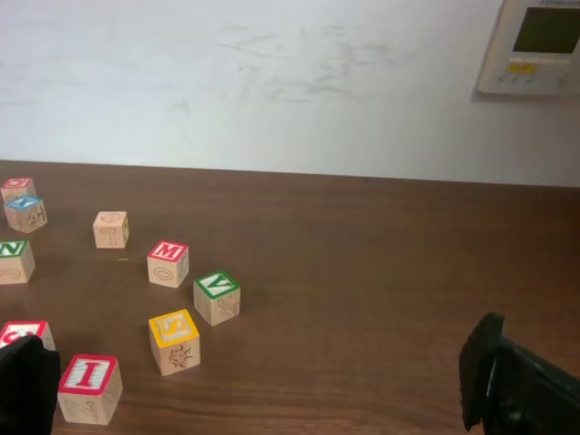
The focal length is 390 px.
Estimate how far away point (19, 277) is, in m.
0.37
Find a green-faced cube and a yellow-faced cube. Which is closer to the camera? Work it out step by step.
Green-faced cube: at (216, 289), depth ≈ 32.9 cm
Yellow-faced cube: at (174, 334), depth ≈ 28.4 cm
Comparison: 28.4 < 32.9
Closer: yellow-faced cube
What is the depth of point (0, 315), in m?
0.33
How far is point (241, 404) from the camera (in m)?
0.27
